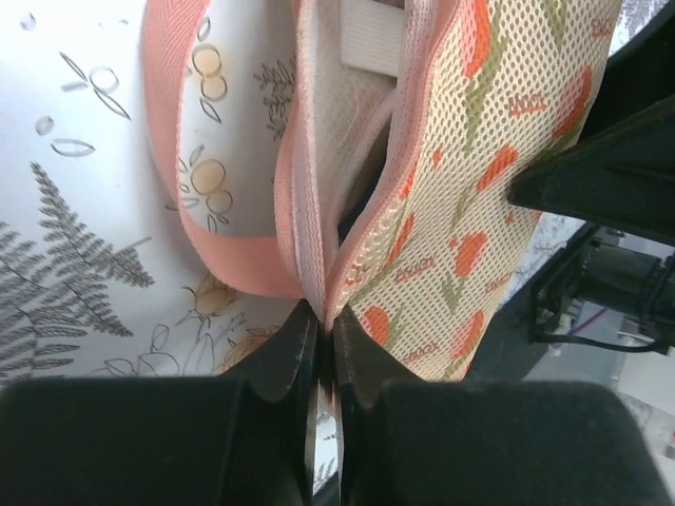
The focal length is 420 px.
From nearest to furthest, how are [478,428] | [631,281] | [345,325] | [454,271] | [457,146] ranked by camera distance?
1. [478,428]
2. [345,325]
3. [457,146]
4. [454,271]
5. [631,281]

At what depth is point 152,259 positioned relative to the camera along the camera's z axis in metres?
0.138

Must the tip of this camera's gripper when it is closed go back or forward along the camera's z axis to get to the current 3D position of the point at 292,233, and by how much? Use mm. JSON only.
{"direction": "back", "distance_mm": 23}

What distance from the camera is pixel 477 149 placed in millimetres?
148

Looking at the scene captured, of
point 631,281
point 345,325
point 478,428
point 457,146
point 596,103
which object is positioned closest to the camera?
point 478,428

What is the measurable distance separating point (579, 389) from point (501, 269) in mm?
168

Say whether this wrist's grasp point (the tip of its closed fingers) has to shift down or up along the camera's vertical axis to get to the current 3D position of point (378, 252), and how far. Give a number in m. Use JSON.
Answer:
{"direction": "up", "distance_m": 0.019}

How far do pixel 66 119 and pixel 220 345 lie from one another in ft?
0.313

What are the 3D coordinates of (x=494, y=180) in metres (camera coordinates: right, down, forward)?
(0.065, -0.030, 0.162)

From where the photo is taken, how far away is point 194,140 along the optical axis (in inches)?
5.30

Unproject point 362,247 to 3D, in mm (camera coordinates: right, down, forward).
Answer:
(10, -3, 122)

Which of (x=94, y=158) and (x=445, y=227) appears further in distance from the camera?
(x=445, y=227)

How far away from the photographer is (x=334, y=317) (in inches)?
4.86

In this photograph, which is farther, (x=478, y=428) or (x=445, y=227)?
(x=445, y=227)

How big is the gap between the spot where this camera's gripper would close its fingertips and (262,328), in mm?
41

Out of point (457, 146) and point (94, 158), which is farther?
point (457, 146)

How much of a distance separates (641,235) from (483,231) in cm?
6.0

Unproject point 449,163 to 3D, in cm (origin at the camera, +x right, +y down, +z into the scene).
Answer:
(4.2, -3.2, 14.4)

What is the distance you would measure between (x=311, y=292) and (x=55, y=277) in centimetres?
7.5

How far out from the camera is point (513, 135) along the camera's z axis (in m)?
0.155

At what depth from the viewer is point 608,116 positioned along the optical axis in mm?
209

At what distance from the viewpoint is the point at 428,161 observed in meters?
0.137

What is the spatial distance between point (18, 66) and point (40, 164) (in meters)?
0.024

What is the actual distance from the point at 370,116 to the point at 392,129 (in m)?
0.013

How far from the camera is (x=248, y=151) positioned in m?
0.149

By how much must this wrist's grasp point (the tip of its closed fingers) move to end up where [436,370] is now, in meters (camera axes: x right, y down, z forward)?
(0.052, 0.036, 0.045)

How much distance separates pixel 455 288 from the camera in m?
0.178
